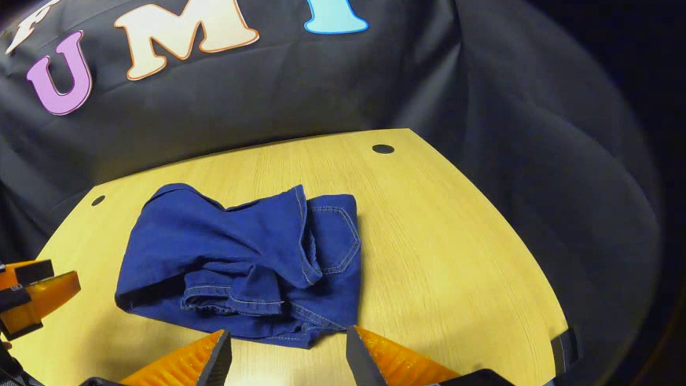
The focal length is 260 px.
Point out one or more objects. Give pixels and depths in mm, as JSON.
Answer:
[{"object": "yellow wood-grain counter", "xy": [450, 255], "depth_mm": 346}]

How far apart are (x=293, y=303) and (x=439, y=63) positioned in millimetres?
839

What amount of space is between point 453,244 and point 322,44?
1.996ft

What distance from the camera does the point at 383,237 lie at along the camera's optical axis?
38.2cm

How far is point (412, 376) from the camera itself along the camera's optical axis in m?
0.078

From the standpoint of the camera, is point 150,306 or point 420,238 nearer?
point 150,306

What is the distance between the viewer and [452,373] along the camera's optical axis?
78 millimetres

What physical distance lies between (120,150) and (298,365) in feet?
2.730

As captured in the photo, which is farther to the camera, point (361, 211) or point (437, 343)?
point (361, 211)

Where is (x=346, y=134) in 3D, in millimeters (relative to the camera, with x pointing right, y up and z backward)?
(16, 203, -753)

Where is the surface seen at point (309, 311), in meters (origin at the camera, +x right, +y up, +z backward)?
(-0.031, -0.142, -0.239)

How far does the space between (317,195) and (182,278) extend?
29.7 cm

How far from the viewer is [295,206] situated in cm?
32.9

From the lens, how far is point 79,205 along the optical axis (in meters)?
0.511

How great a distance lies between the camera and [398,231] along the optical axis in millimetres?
392

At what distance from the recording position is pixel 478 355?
20.6 cm

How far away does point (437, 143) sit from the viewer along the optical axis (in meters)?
0.836

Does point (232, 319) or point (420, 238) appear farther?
point (420, 238)
